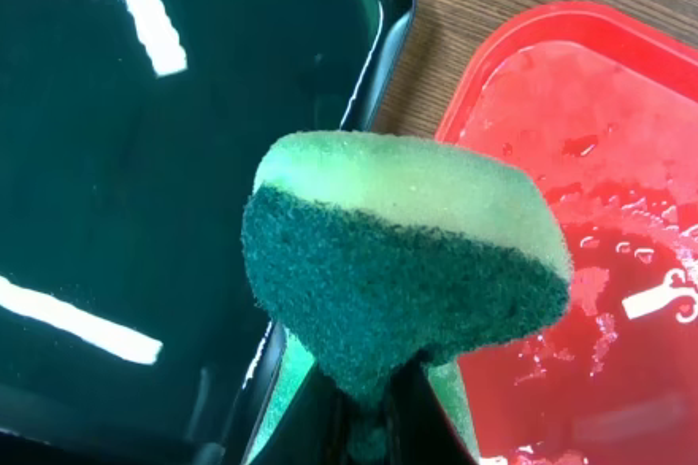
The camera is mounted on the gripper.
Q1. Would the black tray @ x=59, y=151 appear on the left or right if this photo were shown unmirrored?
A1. left

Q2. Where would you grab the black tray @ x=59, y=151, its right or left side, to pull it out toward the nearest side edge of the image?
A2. left

